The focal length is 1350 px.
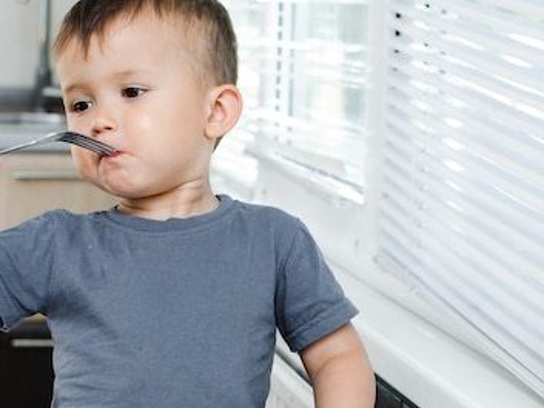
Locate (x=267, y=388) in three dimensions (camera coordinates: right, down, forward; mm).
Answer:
(-5, 197, 1431)

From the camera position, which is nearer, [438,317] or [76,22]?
[76,22]

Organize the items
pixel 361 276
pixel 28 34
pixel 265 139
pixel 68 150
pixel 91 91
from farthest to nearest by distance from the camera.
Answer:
1. pixel 28 34
2. pixel 68 150
3. pixel 265 139
4. pixel 361 276
5. pixel 91 91

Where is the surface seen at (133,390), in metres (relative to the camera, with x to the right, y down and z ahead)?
(-0.14, 0.19, 1.34)

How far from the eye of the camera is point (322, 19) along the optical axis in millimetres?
2357

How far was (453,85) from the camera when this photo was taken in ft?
5.63

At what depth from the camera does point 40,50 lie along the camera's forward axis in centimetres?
364

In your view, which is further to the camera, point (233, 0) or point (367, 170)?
point (233, 0)

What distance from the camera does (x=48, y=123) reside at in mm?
3414

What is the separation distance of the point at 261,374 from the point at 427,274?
0.45 meters

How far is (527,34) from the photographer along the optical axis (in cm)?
151

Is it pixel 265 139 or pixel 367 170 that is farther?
pixel 265 139

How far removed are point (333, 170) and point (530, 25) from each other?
703 mm

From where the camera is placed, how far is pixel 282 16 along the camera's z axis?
2518mm

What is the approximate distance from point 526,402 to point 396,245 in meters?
0.48

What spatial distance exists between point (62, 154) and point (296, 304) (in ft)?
5.92

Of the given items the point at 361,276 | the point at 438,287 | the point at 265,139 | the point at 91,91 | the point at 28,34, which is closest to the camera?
the point at 91,91

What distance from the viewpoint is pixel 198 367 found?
136 centimetres

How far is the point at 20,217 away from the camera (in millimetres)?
3133

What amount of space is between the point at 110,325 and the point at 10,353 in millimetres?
1861

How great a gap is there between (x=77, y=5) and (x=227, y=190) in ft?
5.17

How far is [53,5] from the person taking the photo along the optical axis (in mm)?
3766

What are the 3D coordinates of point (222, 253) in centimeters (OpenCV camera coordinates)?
(-5, 5, 140)
